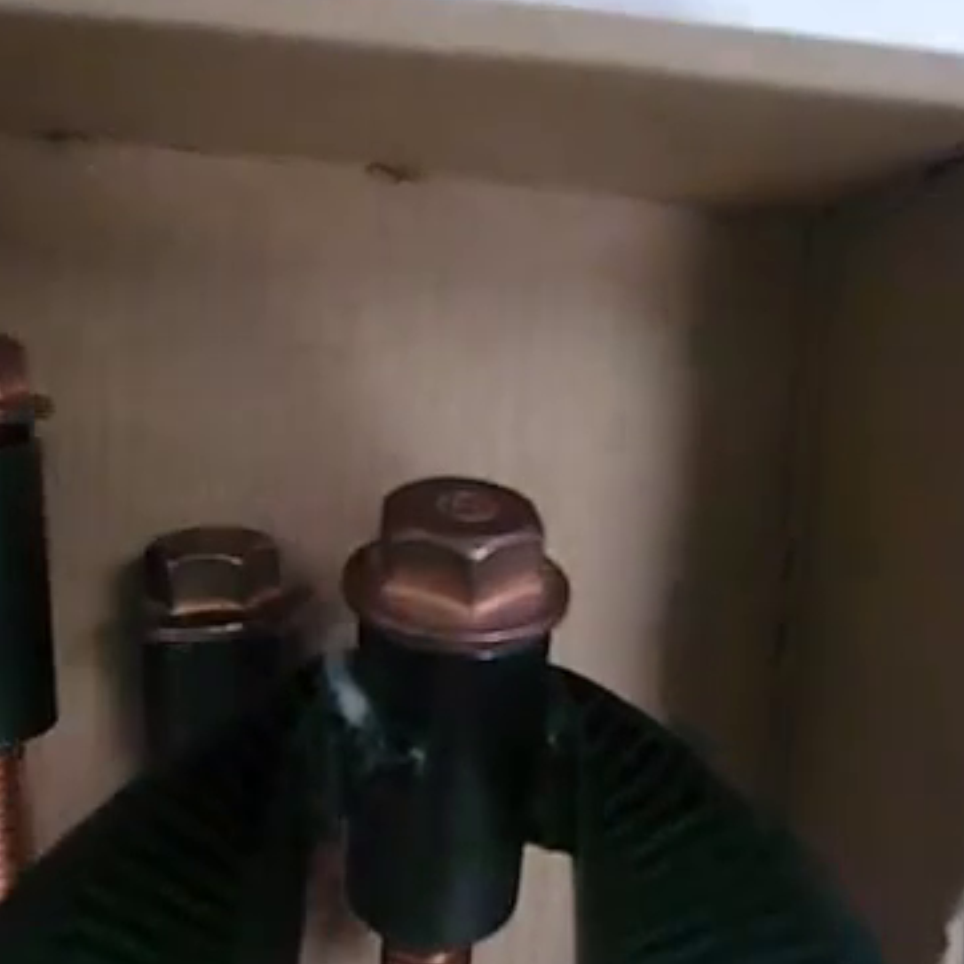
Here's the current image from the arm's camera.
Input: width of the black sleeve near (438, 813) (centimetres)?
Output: The width of the black sleeve near (438, 813) is 2.0 cm.
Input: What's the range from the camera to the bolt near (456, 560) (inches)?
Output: From the lens, the bolt near (456, 560) is about 4.4 in away.
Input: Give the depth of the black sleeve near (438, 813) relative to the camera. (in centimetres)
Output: In this image, the depth of the black sleeve near (438, 813) is roughly 12.0 cm.
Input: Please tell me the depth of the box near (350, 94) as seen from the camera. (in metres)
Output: The box near (350, 94) is at a depth of 0.119 m.
